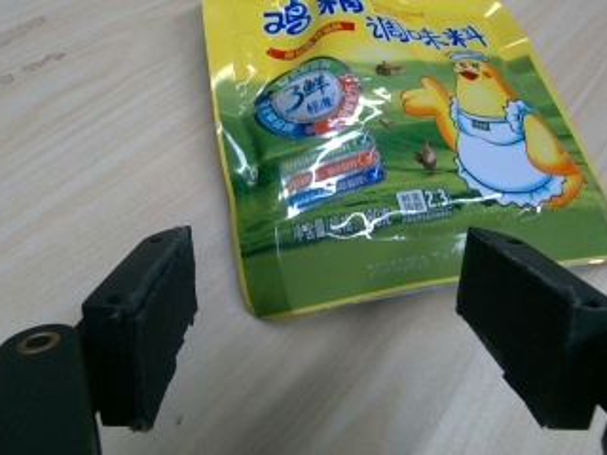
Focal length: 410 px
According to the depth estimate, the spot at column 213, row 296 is 14 centimetres from the camera.
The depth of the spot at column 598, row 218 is 15 centimetres.
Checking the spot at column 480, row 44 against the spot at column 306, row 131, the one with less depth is the spot at column 306, row 131.
